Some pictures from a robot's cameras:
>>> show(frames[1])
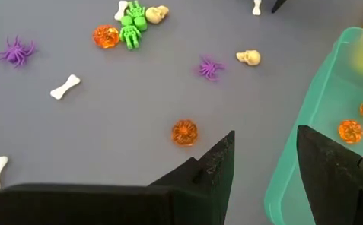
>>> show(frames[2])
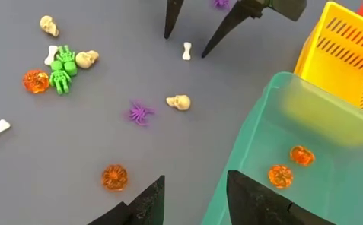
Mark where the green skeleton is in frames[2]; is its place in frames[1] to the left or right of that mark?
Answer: right
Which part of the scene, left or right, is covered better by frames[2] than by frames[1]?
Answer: right
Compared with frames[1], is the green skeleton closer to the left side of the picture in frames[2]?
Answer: yes
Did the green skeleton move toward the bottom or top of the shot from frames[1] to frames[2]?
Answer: bottom
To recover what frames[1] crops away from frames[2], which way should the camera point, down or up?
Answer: up
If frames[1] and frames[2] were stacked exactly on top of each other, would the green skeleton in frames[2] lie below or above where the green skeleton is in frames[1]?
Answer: below
